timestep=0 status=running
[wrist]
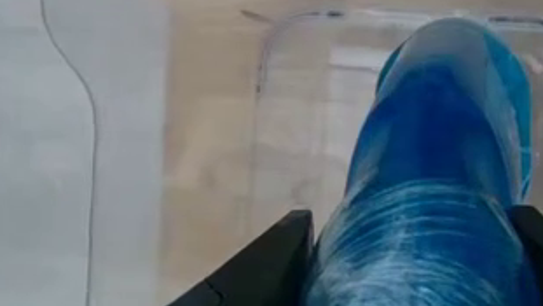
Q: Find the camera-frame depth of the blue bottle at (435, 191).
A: about 3.2 inches
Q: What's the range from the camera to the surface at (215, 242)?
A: about 11.1 inches
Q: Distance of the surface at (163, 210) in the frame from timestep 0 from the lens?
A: about 11.7 inches
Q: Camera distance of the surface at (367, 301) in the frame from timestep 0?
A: about 2.8 inches
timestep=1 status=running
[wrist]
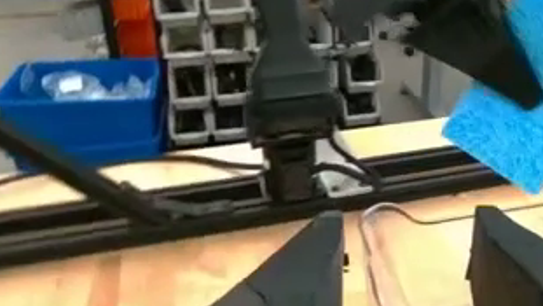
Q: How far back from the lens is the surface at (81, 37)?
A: about 105.0 inches
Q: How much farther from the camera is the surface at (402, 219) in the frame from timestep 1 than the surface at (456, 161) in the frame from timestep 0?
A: 19.4 inches
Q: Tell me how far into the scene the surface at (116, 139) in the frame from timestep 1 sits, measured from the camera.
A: about 82.7 inches
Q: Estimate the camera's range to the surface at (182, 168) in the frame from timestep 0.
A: about 11.4 inches
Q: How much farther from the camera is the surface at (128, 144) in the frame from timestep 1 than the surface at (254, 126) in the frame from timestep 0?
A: 72.8 inches
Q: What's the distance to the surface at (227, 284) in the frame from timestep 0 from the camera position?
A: about 2.9 inches
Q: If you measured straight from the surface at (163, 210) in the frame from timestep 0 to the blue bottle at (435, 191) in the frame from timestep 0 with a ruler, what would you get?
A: about 9.1 inches
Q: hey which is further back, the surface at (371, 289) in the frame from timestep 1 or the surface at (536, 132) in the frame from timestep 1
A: the surface at (371, 289) in the frame from timestep 1
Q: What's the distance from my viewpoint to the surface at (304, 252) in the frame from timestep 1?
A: about 3.3 inches
